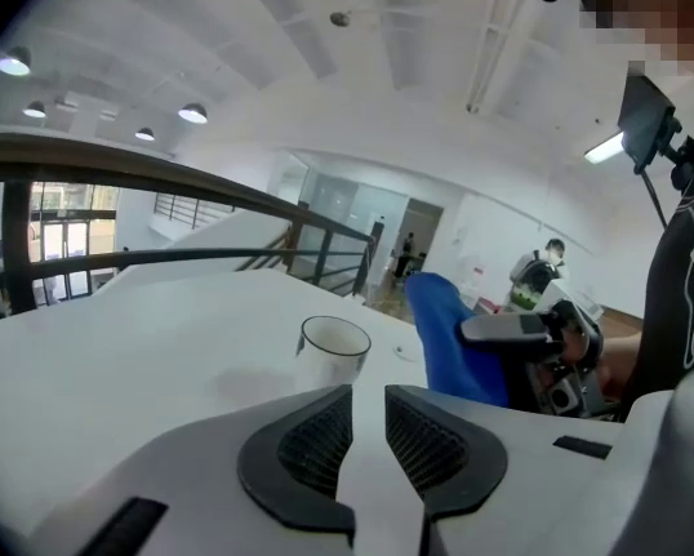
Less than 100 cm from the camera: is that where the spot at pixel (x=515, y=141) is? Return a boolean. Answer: false
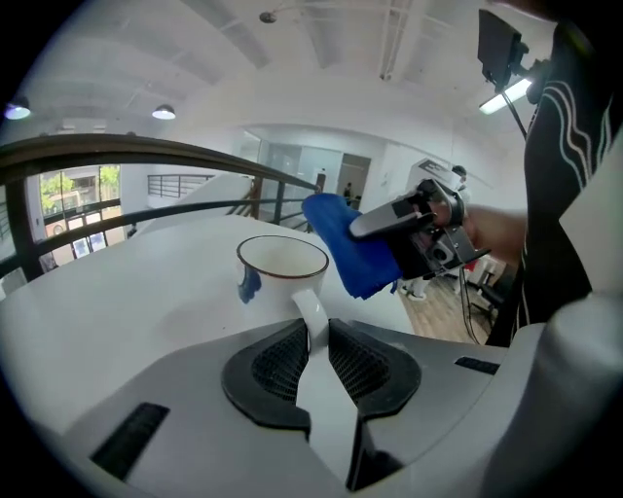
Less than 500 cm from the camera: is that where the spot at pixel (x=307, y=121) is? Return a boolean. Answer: true
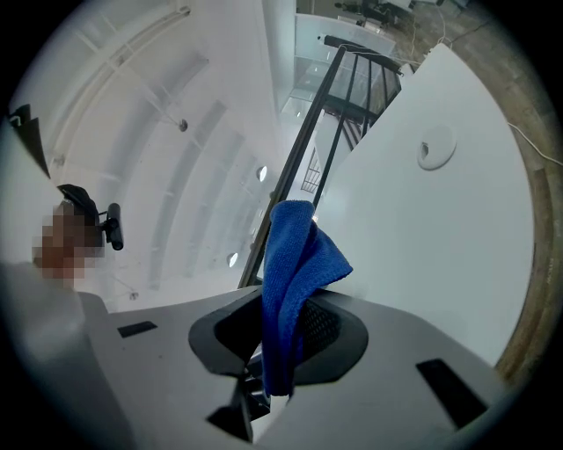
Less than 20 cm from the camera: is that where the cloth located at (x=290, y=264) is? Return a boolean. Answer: true
